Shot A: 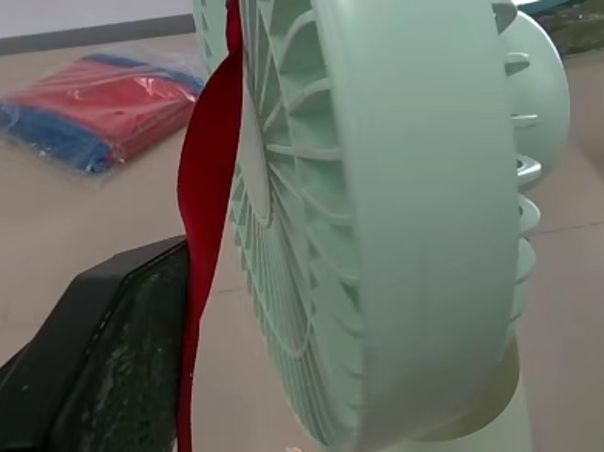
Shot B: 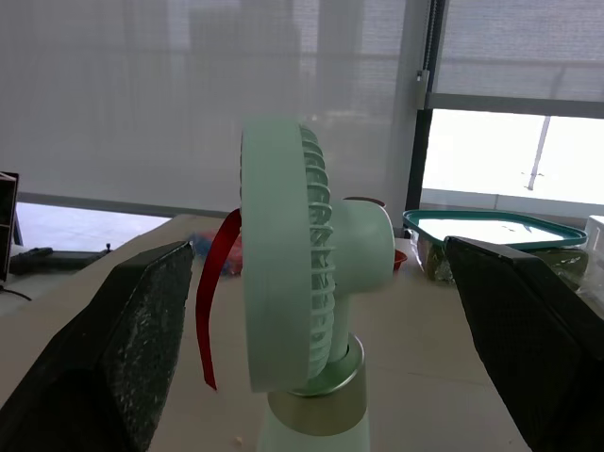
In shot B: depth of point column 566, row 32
66.9 centimeters

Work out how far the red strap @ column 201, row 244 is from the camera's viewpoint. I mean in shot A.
10.2 centimeters

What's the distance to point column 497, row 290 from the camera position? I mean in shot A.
8.0 centimeters

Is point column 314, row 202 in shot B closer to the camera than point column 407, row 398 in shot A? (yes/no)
no

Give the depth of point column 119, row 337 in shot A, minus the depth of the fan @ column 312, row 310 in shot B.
-4.7 centimeters

